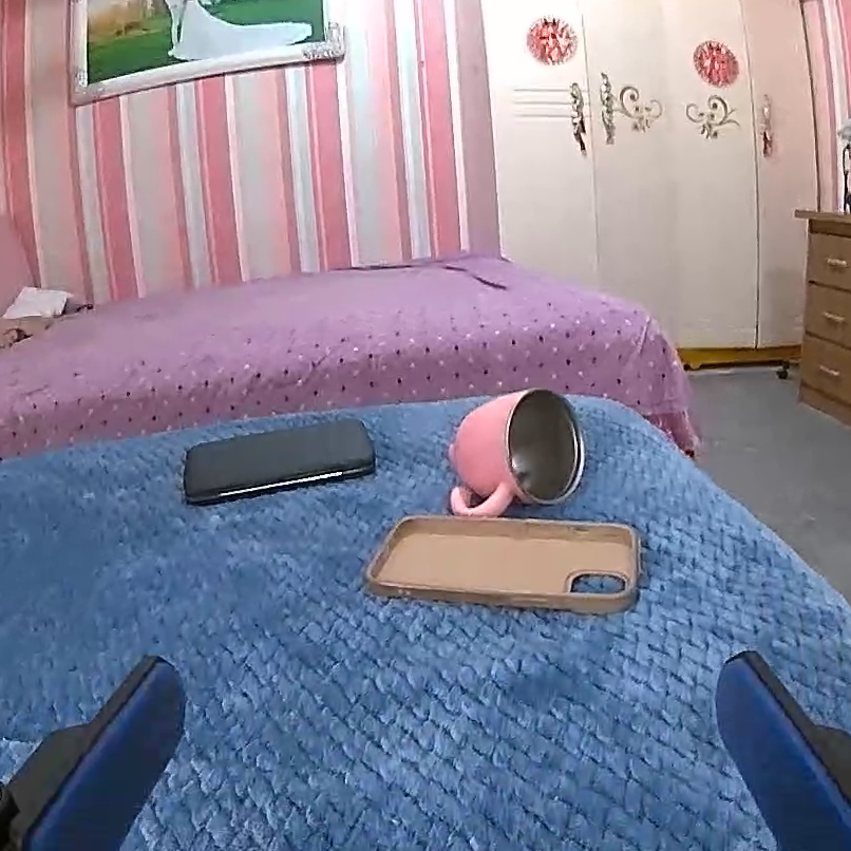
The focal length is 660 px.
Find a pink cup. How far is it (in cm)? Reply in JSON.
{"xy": [537, 458], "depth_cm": 47.5}
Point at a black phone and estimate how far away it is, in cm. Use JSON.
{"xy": [238, 468], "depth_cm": 49.8}
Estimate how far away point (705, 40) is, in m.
2.178
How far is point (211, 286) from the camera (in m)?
2.760
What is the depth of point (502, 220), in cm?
237.1
